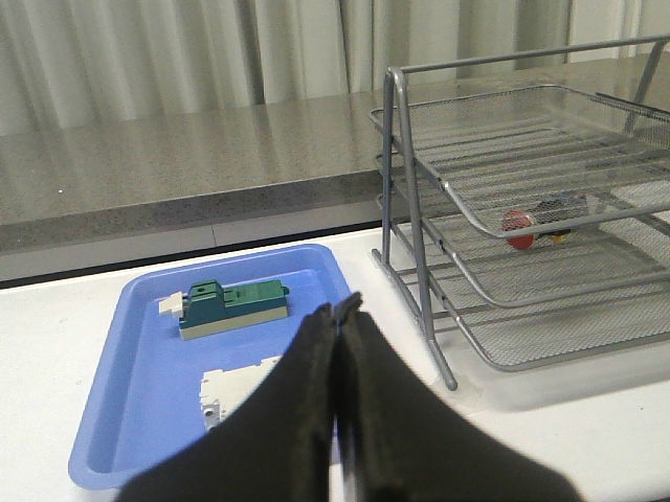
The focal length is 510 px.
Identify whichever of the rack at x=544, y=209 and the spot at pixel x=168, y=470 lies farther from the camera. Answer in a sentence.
Depth comparison of the rack at x=544, y=209 and the spot at pixel x=168, y=470: the farther is the rack at x=544, y=209.
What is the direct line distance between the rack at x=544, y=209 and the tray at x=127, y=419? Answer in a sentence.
The tray at x=127, y=419 lies at a distance from the rack at x=544, y=209 of about 409 mm.
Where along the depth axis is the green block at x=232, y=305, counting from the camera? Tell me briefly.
The green block at x=232, y=305 sits 562 mm from the camera.
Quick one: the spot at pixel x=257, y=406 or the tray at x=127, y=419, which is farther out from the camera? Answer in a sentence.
From the camera's viewpoint, the farther of the tray at x=127, y=419 and the spot at pixel x=257, y=406 is the tray at x=127, y=419.
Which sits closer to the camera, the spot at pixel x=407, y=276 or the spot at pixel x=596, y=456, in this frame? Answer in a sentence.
Of the spot at pixel x=407, y=276 and the spot at pixel x=596, y=456, the shallower in depth is the spot at pixel x=596, y=456.
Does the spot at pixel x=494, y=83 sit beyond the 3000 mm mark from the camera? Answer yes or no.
no
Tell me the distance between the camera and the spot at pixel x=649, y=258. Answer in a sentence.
The photo places the spot at pixel x=649, y=258 at a depth of 589 mm.
